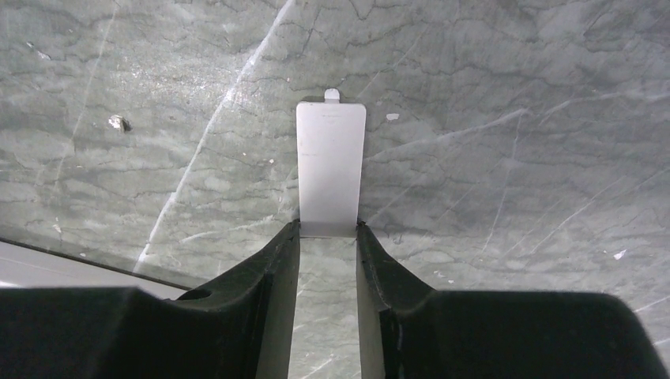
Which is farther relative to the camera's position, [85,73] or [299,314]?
[299,314]

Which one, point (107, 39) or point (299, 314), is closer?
point (107, 39)

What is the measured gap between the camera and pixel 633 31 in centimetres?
10.5

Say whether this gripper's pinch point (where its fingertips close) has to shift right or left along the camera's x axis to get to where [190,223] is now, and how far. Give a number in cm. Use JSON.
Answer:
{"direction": "left", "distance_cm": 6.0}

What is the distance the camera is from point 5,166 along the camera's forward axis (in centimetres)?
13.3

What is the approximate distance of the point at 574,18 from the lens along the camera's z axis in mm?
103

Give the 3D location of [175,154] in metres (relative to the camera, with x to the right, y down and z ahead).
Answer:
(-0.063, -0.013, 0.130)

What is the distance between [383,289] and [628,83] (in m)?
0.111

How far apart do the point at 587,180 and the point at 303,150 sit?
0.114 meters

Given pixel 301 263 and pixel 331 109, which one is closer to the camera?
pixel 331 109

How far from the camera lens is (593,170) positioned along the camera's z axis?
134mm

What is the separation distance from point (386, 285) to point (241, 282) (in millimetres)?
35

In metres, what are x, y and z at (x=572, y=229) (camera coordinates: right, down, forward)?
(0.104, 0.019, 0.152)

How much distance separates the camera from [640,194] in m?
0.141

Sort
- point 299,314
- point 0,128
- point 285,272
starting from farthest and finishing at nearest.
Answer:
point 299,314 → point 0,128 → point 285,272

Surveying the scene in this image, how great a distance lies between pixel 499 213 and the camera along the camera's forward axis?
147 mm

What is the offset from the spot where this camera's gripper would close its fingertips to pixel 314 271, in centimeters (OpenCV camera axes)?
(-0.8, 2.2, 1.8)

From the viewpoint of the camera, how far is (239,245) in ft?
0.516

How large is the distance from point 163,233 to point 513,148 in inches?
5.95

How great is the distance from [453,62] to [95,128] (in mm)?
128

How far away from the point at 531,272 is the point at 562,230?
0.028 metres

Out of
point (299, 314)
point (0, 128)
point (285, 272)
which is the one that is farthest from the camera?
point (299, 314)

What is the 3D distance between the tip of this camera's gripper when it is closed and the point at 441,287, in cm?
7.0

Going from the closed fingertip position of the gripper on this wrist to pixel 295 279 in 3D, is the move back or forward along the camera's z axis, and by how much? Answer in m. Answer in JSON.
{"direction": "back", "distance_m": 0.020}

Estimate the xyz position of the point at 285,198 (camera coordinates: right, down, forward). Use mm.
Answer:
(-23, 4, 142)

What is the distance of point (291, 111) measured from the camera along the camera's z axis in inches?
4.73

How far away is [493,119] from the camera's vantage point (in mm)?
122
